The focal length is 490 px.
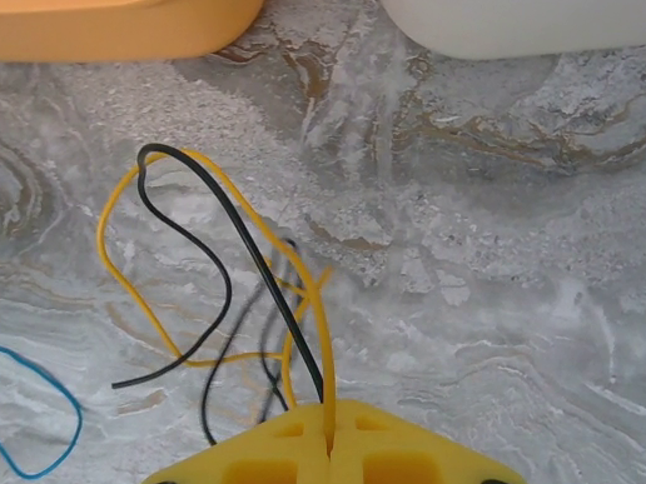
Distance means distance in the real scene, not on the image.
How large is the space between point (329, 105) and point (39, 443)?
0.685ft

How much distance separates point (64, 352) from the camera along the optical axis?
0.759 feet

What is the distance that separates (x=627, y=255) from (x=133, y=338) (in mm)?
219

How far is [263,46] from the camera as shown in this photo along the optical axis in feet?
0.785

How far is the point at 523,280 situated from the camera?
0.204 meters

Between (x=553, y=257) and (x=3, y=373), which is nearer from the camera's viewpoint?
(x=553, y=257)

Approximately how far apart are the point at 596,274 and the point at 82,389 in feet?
0.767

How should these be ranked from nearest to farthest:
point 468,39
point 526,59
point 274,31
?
point 468,39, point 526,59, point 274,31

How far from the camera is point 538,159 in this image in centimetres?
21.1

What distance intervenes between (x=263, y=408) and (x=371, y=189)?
10.8 cm

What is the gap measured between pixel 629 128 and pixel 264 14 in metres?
0.176

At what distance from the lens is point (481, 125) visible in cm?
21.7

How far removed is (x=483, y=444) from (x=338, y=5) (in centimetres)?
20.9

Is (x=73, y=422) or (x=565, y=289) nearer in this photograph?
(x=565, y=289)

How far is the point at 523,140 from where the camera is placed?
8.38 inches

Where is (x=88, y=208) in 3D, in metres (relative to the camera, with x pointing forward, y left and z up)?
(0.241, 0.116, 0.017)

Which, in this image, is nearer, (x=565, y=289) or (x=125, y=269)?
(x=565, y=289)

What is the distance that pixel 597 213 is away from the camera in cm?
20.3

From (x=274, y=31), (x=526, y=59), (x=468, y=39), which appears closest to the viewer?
(x=468, y=39)

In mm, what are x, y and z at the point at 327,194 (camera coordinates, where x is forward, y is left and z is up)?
(223, -2, 22)

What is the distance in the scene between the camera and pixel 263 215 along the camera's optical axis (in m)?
0.226

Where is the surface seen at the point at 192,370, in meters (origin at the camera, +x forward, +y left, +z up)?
(0.220, 0.059, -0.058)

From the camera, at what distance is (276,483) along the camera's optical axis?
0.239 feet
